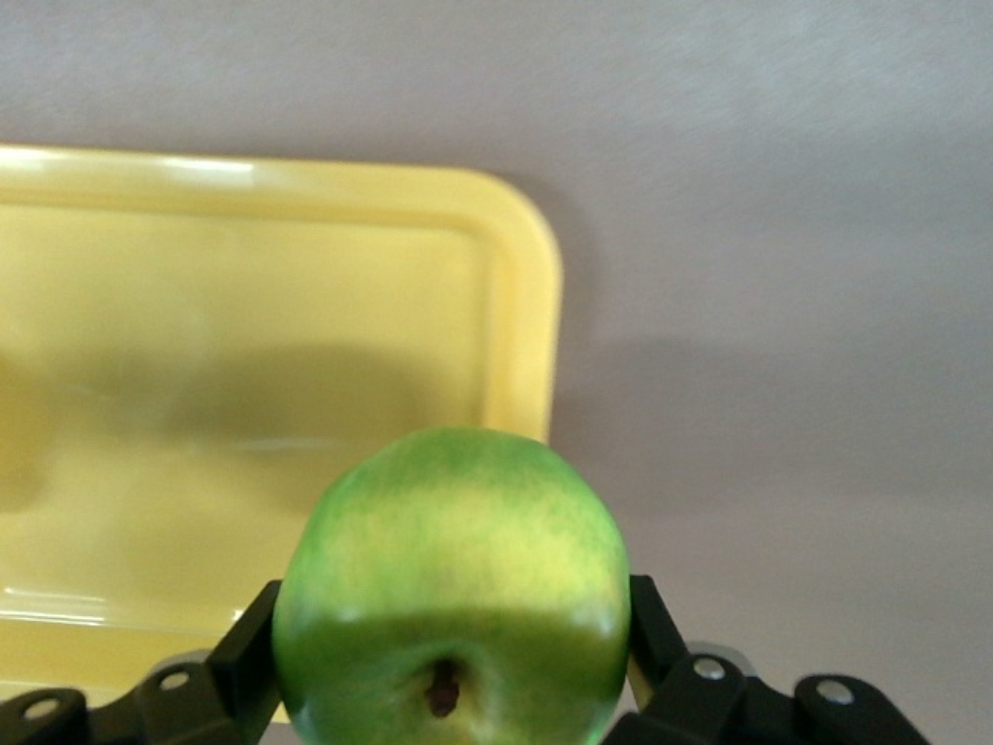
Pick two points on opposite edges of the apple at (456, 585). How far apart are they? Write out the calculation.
Real span ≈ 7.1 cm
Edges: (283, 585), (627, 585)
Span in the image = 627 - 283 = 344 px
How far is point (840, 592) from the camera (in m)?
0.284
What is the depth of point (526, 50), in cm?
20.1
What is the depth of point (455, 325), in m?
0.236
